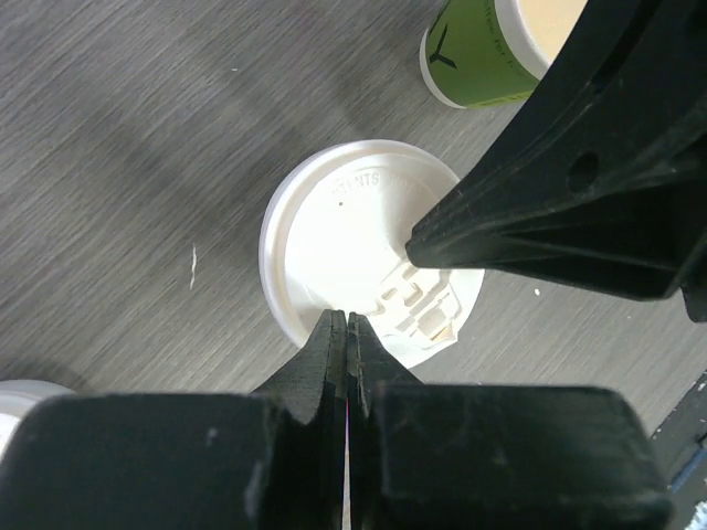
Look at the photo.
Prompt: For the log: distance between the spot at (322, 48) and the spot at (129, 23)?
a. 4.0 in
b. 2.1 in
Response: a

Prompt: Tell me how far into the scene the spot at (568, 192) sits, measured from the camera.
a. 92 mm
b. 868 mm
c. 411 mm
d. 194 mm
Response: a

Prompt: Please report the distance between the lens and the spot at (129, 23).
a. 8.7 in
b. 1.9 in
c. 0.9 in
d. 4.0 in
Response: a

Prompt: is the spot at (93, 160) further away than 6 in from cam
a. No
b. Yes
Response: b

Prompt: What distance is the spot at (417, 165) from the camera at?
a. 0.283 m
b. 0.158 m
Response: b

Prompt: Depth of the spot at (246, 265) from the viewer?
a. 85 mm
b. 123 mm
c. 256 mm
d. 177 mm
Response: c

